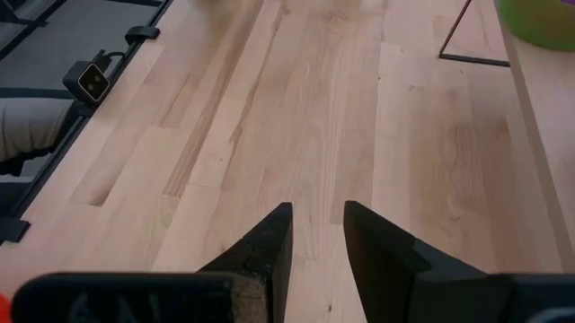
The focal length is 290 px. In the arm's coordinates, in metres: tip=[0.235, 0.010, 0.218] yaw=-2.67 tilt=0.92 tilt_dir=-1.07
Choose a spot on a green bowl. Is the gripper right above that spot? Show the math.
Green bowl: pixel (537, 19)
Going straight down, the gripper lands at: (303, 300)
Offset right in the image ≈ 0.228 m
Offset up in the image ≈ 0.227 m
Image right, in the arm's axes = (cos(yaw), sin(yaw)) = (cos(-2.67), sin(-2.67)) = (-0.891, -0.454)
Image up, in the arm's axes = (-sin(yaw), cos(yaw)) = (0.454, -0.891)
Move = offset right * image right + offset up * image up = 0.228 * (-0.891, -0.454) + 0.227 * (0.454, -0.891) = (-0.100, -0.306) m
Target = tip + move = (0.235, 0.010) + (-0.100, -0.306) = (0.135, -0.296) m
Distance to move = sqrt((-0.100)^2 + (-0.306)^2) = 0.322 m
Lined up (within 0.02 m)? 0.322 >= 0.02, so no
